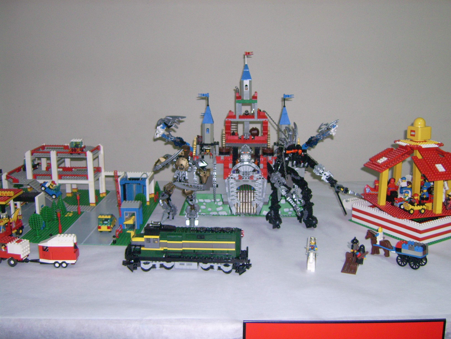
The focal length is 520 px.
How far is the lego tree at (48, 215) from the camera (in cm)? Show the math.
Opposite edges: (41, 208), (48, 225)
Real size ~ 4.8 cm
Apparent size = sqrt((48 - 41)**2 + (225 - 208)**2) = 18 px
Depth = focal length * real size / apparent size = 520 * 4.8 / 18 = 138.7 cm
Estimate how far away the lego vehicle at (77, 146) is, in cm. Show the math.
Opposite edges: (69, 146), (84, 146)
Real size ~ 4.8 cm
Apparent size = 84 - 69 = 15 px
Depth = focal length * real size / apparent size = 520 * 4.8 / 15 = 166.4 cm
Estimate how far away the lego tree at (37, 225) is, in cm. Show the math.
Opposite edges: (36, 213), (36, 235)
Real size ~ 5.6 cm
Apparent size = 235 - 213 = 22 px
Depth = focal length * real size / apparent size = 520 * 5.6 / 22 = 132.4 cm
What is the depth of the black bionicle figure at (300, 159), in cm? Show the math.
Opposite edges: (317, 130), (316, 224)
Real size ~ 25.4 cm
Apparent size = sqrt((317 - 316)**2 + (224 - 130)**2) = 94 px
Depth = focal length * real size / apparent size = 520 * 25.4 / 94 = 140.5 cm
